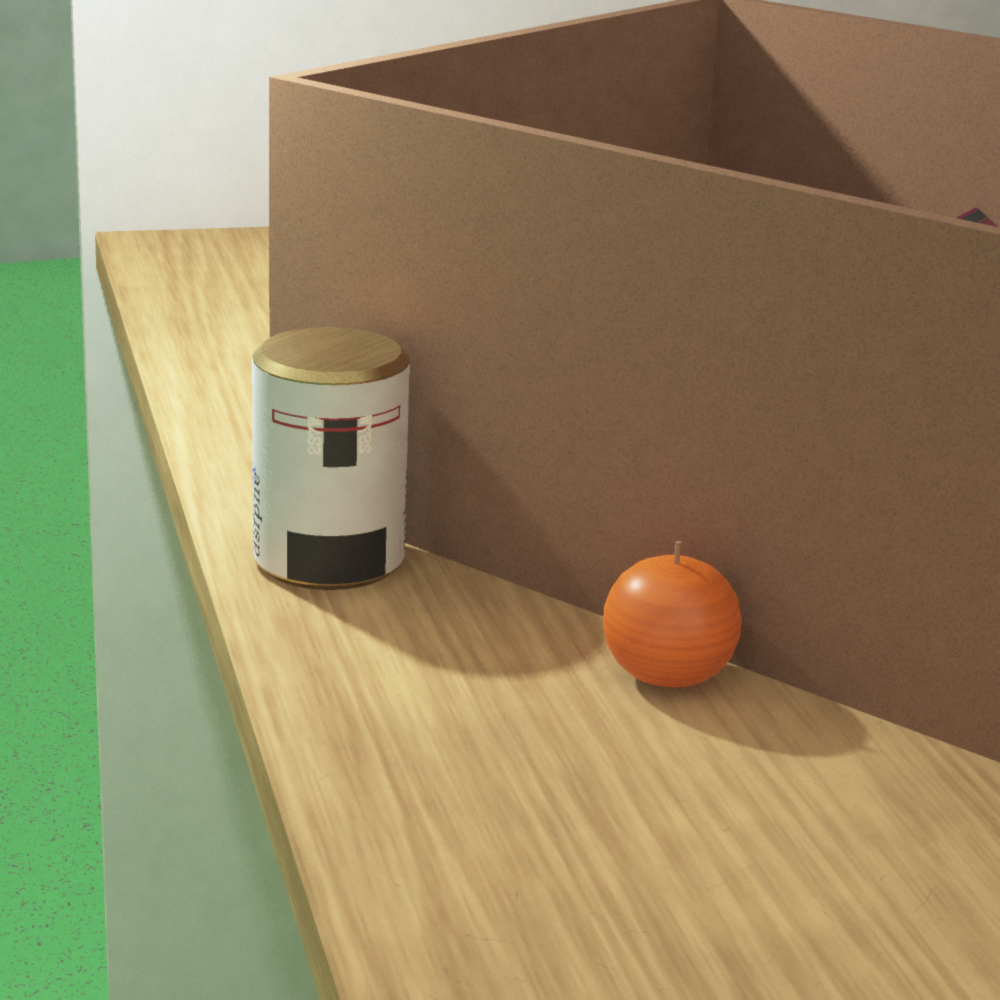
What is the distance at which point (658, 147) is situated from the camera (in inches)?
51.11

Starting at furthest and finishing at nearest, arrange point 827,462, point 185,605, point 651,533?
point 185,605, point 651,533, point 827,462

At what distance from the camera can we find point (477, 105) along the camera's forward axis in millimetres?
1145

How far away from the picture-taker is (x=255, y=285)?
1.451 metres

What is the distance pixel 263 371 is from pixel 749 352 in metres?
0.229

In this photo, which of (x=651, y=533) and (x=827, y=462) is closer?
(x=827, y=462)

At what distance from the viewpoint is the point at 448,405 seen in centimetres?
101.3

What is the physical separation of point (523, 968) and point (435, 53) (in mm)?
550

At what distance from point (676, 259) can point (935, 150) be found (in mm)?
399

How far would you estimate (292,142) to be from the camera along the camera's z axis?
1.028 meters

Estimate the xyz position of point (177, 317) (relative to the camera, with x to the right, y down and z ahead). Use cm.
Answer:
(-21.1, -12.0, 137.9)

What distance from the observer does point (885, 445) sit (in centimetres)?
86.6

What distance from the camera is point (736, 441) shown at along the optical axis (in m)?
0.913

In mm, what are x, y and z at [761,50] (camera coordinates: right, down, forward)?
(162, -278, 1299)

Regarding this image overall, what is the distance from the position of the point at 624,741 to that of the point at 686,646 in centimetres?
5.0

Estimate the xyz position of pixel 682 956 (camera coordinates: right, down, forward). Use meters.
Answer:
(0.064, 0.160, 0.738)

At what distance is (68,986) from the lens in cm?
193.5

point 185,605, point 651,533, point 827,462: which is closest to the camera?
point 827,462

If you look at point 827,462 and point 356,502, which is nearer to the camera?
point 827,462

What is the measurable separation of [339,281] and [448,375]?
0.078 metres

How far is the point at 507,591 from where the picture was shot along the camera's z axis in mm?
1010

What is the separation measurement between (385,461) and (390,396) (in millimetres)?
32
